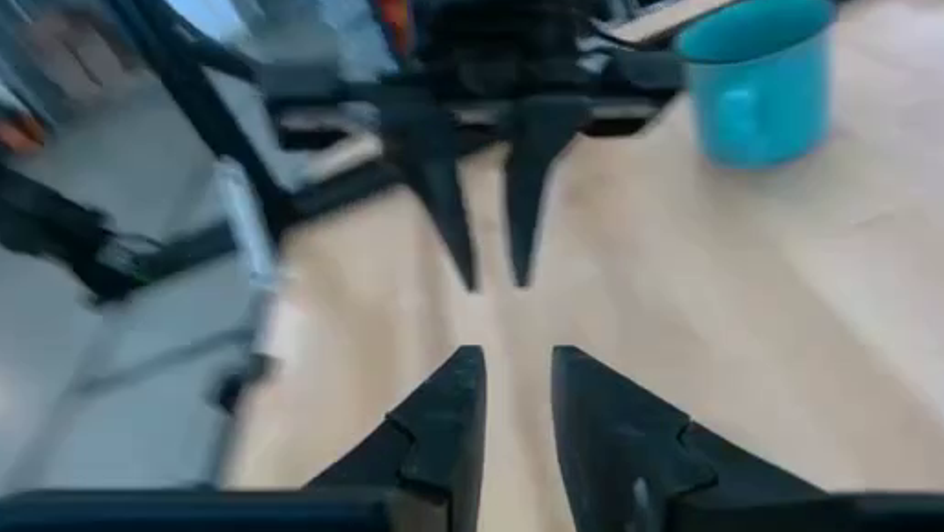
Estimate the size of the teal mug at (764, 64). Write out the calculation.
Real span ≈ 13.2 cm
Edges: (748, 1), (789, 159)
Span in pixels = √((789 - 748)² + (159 - 1)²) = 163 px
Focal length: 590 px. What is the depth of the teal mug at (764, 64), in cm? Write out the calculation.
Distance = focal length × real span / span in pixels = 590 × 13.2 / 163 = 47.8 cm
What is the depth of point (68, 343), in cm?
264.4
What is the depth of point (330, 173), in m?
0.73
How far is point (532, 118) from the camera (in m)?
0.25
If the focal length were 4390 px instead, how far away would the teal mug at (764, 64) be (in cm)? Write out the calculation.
Distance = focal length × real span / span in pixels = 4390 × 13.2 / 163 = 355.5 cm
